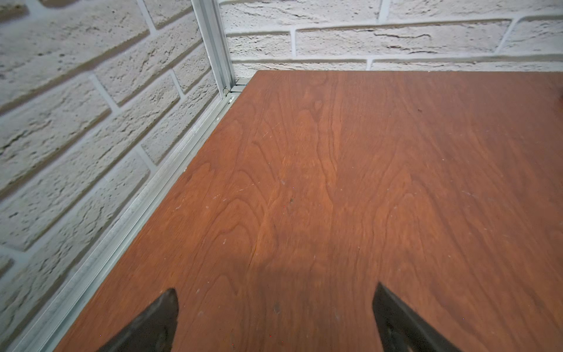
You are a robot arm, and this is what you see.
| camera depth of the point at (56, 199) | 20.4 cm |
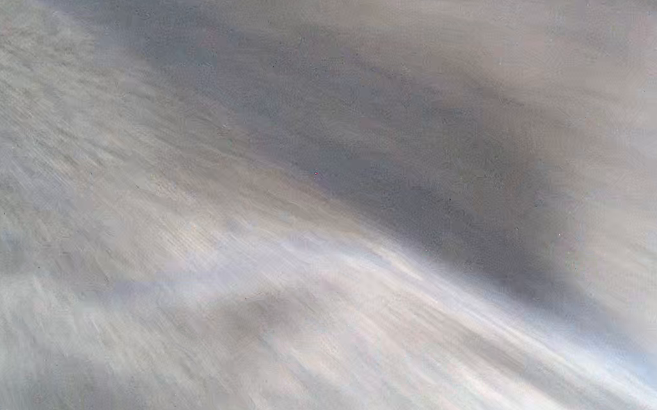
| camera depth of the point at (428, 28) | 12.5 cm |
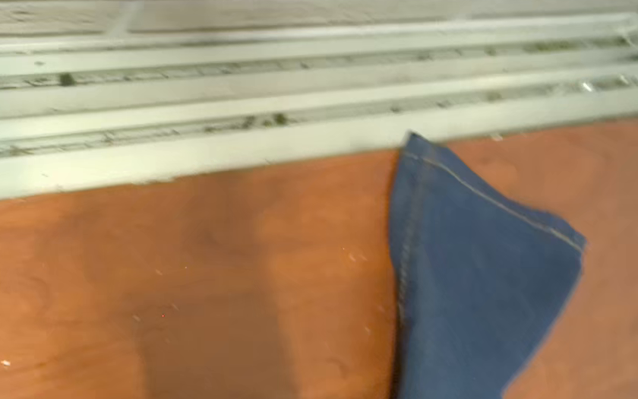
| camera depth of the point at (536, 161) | 44.1 cm |
